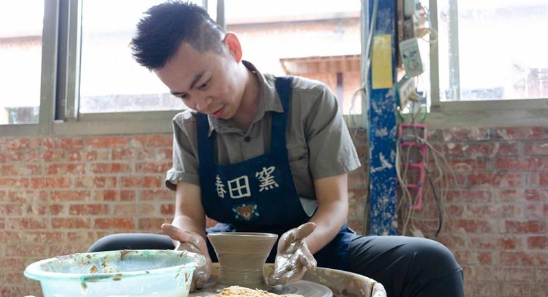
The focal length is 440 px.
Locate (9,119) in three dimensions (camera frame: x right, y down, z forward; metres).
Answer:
(-1.52, -0.17, 2.50)

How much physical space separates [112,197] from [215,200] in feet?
3.51

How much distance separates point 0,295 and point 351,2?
7.92 feet

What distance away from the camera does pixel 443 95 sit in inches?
82.4

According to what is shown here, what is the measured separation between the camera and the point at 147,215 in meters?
2.22

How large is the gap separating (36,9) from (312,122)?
204 cm

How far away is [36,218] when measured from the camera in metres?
2.32

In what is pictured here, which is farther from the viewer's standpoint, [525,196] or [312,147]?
[525,196]

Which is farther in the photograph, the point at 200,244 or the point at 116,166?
the point at 116,166

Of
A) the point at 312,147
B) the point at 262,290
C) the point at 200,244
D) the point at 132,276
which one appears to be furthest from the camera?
the point at 312,147

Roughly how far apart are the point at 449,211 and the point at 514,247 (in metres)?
0.31

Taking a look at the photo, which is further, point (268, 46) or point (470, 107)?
point (268, 46)

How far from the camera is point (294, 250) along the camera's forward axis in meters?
0.90

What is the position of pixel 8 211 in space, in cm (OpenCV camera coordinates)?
(-143, 34, 235)

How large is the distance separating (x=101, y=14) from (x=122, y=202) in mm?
1084

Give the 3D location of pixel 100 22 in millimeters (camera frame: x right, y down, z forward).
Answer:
(-989, -718, 2480)

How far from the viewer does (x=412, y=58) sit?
75.4 inches

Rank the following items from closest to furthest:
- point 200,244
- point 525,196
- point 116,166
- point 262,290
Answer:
point 262,290 < point 200,244 < point 525,196 < point 116,166

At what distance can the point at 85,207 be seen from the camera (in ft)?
7.51

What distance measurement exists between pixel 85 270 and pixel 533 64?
2104 millimetres

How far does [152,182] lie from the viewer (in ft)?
7.32

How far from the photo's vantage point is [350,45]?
2328mm

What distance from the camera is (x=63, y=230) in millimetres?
2299
